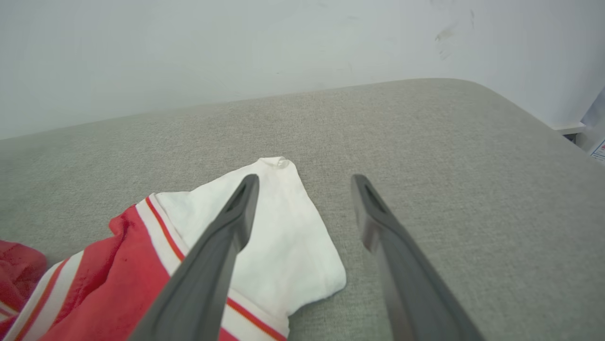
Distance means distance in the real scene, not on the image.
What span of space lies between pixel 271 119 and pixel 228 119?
0.066 m

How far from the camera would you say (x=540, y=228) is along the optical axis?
16.2 centimetres

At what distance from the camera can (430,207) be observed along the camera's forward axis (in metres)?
0.183

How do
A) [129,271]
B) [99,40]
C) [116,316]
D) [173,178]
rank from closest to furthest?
1. [116,316]
2. [129,271]
3. [173,178]
4. [99,40]

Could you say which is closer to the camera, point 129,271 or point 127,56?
point 129,271

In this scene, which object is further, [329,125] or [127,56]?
[127,56]

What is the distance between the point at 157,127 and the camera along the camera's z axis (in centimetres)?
32.6

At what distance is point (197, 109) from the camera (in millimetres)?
373

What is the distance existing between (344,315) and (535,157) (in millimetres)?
242

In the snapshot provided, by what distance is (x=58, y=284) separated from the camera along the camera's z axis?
13.1 centimetres

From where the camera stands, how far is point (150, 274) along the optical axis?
0.144 metres

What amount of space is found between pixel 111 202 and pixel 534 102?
94.5 centimetres

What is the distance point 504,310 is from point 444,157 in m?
0.137

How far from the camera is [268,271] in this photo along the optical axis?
15.6 cm

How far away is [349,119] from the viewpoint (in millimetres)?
288

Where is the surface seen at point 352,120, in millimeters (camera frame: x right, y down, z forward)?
(62, -59, 286)

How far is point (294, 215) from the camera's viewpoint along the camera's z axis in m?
0.184

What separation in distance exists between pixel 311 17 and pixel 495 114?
0.369 m

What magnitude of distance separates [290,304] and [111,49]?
0.615 metres

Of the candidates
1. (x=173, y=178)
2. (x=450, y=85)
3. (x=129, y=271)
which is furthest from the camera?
(x=450, y=85)

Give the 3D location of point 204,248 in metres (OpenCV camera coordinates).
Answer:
(-0.030, 0.025, 0.070)

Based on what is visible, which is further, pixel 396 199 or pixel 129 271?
pixel 396 199

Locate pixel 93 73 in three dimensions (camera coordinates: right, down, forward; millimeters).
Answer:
(-471, -213, 496)
